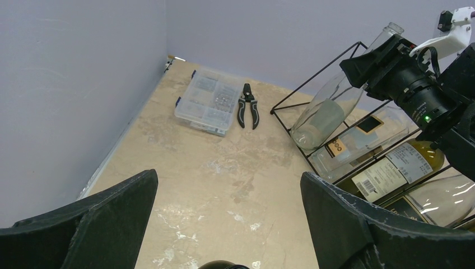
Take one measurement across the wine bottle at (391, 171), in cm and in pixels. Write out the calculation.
Real size ≈ 6.5 cm
Opposite edges: (383, 158), (402, 189)
Apparent size = sqrt((402 - 383)^2 + (189 - 158)^2) = 36 px
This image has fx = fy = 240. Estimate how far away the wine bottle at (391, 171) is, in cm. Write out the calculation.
Depth = focal length * real size / apparent size = 240 * 6.5 / 36 = 43.3 cm
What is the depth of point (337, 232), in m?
0.094
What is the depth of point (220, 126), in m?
0.575
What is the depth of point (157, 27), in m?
0.649
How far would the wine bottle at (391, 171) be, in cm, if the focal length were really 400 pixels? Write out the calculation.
Depth = focal length * real size / apparent size = 400 * 6.5 / 36 = 72.2 cm
